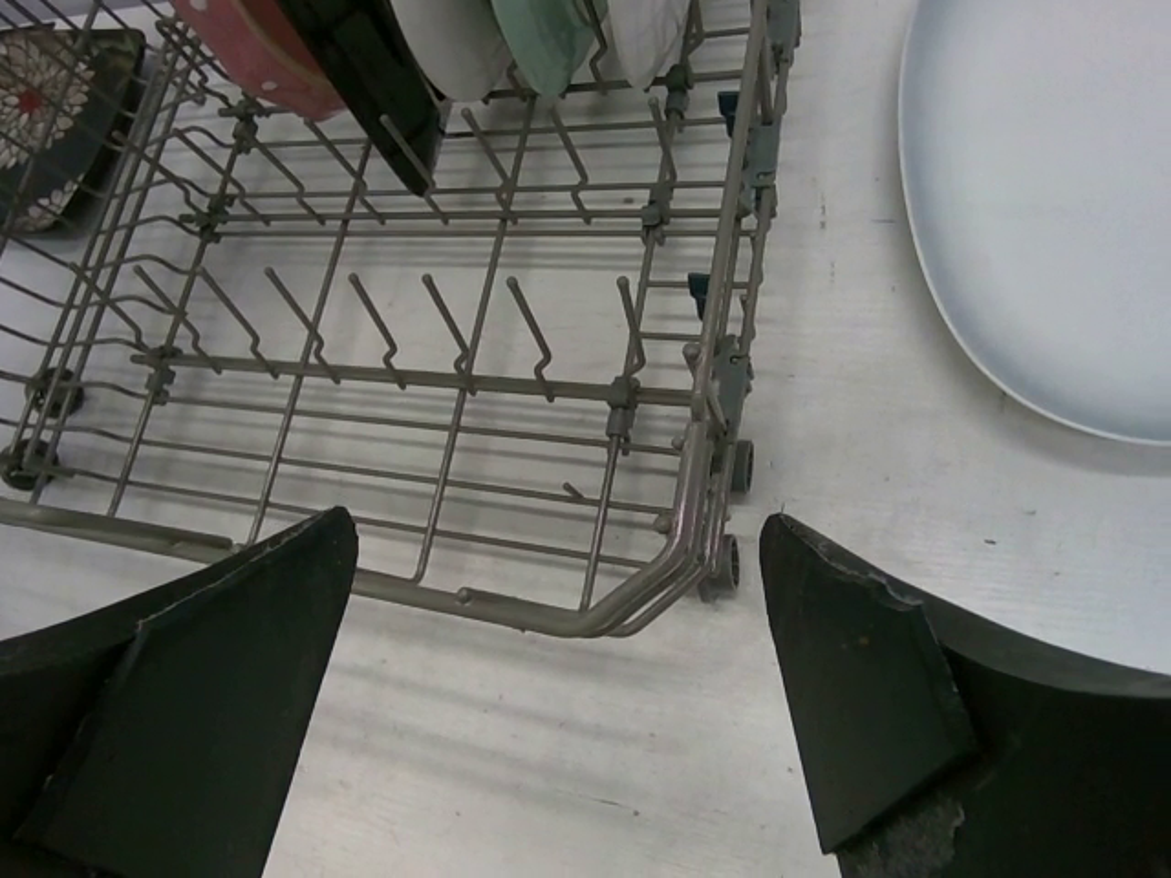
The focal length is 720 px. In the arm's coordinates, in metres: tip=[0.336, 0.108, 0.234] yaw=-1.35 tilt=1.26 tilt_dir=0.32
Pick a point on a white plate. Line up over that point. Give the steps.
White plate: pixel (1034, 101)
Spot straight below the gripper: (627, 580)
Offset right in the image ~ 0.186 m
Offset up in the image ~ 0.265 m
Image right, in the arm's axes = (cos(yaw), sin(yaw)) = (cos(-1.35), sin(-1.35)) = (0.219, -0.976)
Image up, in the arm's axes = (-sin(yaw), cos(yaw)) = (0.976, 0.219)
Move = offset right * image right + offset up * image up = 0.186 * (0.219, -0.976) + 0.265 * (0.976, 0.219) = (0.299, -0.124) m
Goal = tip + move = (0.336, 0.108) + (0.299, -0.124) = (0.635, -0.016) m
Distance to move = sqrt(0.299**2 + (-0.124)**2) = 0.324 m
Already lined up (within 0.02 m)? 0.324 >= 0.02, so no
